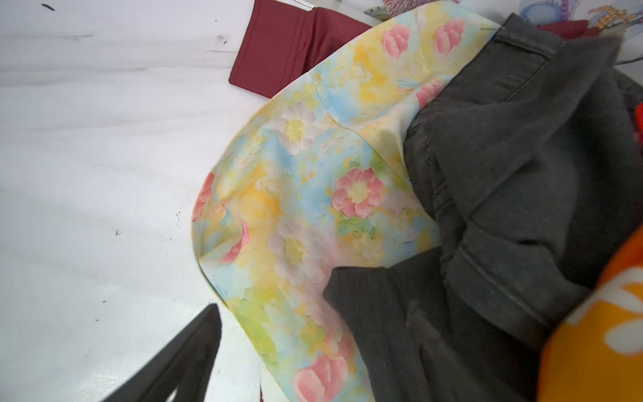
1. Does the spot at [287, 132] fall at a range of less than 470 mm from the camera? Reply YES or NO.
YES
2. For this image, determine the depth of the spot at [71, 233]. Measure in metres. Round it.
0.19 m
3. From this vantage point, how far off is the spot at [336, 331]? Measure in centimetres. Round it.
16 cm
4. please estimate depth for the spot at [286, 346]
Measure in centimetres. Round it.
15 cm
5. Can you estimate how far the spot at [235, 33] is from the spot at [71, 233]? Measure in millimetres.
234 mm
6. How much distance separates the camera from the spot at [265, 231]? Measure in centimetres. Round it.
17 cm
